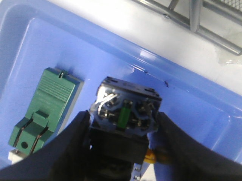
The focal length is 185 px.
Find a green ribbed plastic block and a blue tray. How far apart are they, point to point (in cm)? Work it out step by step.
Green ribbed plastic block: at (47, 105), depth ≈ 23.2 cm
Blue tray: at (188, 90), depth ≈ 22.7 cm
Offset across the image ≈ 17.5 cm
Depth offset = 23.2 − 22.7 = 0.5 cm
Straight-line distance = √(offset across the image² + depth offset²) = √(17.5² + 0.5²) = 17.5 cm
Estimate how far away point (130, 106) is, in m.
0.10
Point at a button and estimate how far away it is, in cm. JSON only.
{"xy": [126, 114], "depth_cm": 10.3}
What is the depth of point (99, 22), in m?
0.24
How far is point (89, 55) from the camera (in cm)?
24.7
